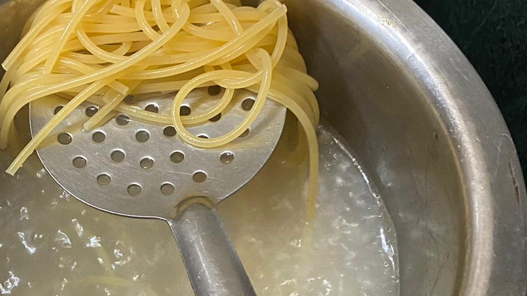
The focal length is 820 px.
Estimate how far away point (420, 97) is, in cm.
31.7
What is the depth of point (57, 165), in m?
0.336
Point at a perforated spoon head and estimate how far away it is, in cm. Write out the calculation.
Pixel: (154, 153)
Edges: (42, 161), (275, 146)
Apparent size = sqrt((275 - 42)**2 + (161 - 146)**2) = 233 px
Real size ~ 9.6 cm
Distance from the camera = focal length * real size / apparent size = 820 * 9.6 / 233 = 33.8 cm
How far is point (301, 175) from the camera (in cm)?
37.1
